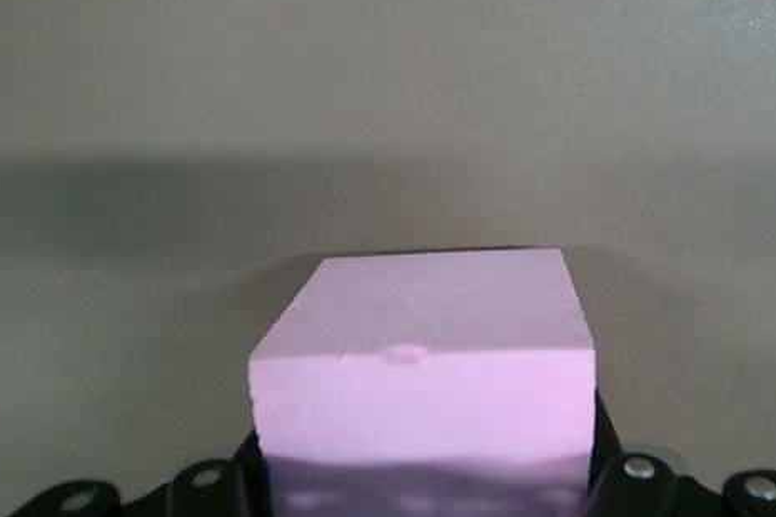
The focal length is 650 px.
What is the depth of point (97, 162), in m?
0.183
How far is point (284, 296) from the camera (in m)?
0.185
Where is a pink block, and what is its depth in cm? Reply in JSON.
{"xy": [423, 384], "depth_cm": 11.1}
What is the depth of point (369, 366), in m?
0.110
